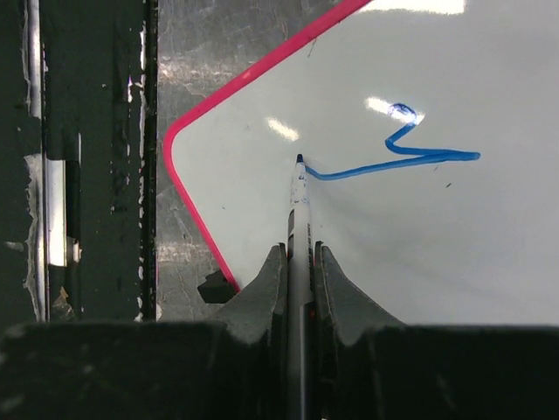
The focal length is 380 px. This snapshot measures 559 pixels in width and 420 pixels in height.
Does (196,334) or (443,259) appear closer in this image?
(196,334)

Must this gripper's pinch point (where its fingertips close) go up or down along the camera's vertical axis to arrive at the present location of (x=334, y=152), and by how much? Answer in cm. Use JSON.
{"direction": "up", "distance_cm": 4.3}

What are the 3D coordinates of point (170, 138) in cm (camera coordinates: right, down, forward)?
(-6.1, -4.0, 21.9)

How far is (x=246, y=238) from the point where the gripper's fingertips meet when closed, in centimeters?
7.7

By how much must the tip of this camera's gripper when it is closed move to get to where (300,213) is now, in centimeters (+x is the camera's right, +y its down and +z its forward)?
(-0.1, -1.6, 0.4)

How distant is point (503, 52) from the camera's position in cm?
12.5

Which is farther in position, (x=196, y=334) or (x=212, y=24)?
(x=212, y=24)

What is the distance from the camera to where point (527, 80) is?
4.89 inches

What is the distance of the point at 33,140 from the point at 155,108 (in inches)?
3.00

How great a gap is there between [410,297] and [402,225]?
0.128ft

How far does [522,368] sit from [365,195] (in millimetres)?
146

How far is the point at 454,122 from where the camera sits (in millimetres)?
141

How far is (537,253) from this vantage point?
14.3 cm

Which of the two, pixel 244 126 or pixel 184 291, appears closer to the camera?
pixel 244 126

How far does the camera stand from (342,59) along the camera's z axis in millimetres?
154

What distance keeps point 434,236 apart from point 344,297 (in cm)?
9.2

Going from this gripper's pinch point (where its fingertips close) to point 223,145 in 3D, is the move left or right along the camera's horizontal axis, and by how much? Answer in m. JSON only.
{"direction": "left", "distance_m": 0.039}

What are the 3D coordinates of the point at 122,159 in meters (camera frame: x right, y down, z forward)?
(-0.102, -0.033, 0.256)

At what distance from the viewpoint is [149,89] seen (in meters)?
0.255

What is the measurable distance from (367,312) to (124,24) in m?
0.246

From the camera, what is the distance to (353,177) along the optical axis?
172 mm

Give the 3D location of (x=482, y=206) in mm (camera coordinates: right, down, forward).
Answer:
(83, -2, 148)

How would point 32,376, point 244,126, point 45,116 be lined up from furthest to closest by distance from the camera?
point 45,116
point 244,126
point 32,376

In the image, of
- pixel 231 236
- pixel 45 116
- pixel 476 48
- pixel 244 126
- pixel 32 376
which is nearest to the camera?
pixel 32 376

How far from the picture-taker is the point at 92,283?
0.263 metres

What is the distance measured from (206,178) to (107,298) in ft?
0.387

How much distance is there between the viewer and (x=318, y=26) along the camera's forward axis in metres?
0.154
